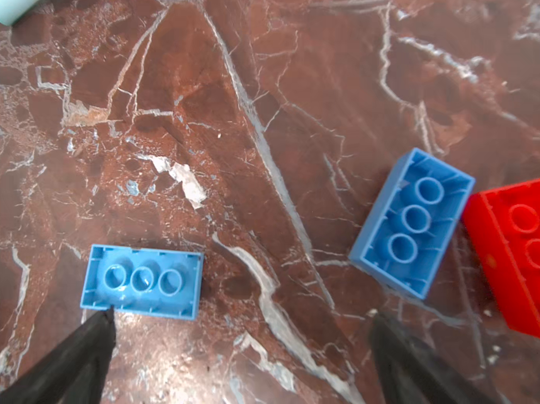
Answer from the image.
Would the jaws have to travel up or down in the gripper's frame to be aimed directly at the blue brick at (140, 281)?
down
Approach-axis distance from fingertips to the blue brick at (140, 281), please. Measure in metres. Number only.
0.046
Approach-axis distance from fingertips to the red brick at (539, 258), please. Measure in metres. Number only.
0.033
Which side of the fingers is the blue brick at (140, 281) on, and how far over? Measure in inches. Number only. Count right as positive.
-2.1
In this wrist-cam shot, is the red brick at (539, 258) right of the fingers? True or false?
True.
